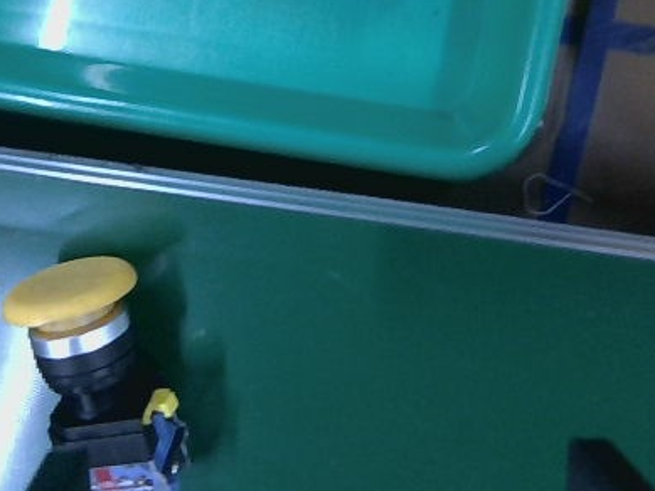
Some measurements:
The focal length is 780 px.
Need to know: does aligning with the yellow-capped button at pixel (66, 296) require a leftward move of the jaws? Return JSON.
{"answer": true}
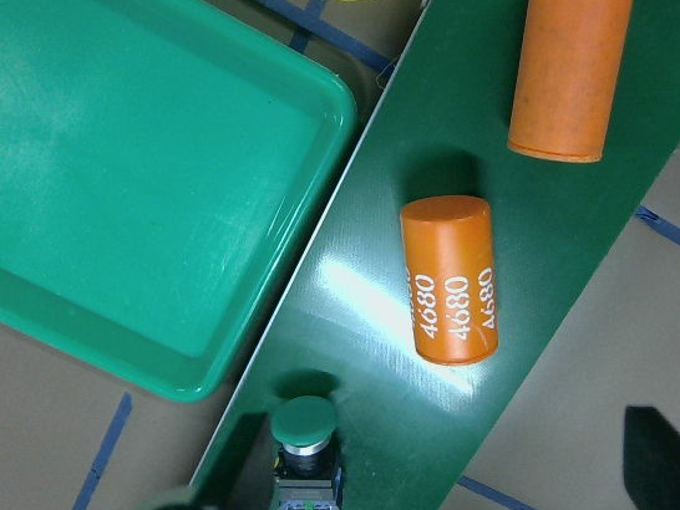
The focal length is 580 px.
Need to know: does aligning with the green-capped button at pixel (305, 419) require a leftward move of the jaws? Return JSON.
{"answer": true}
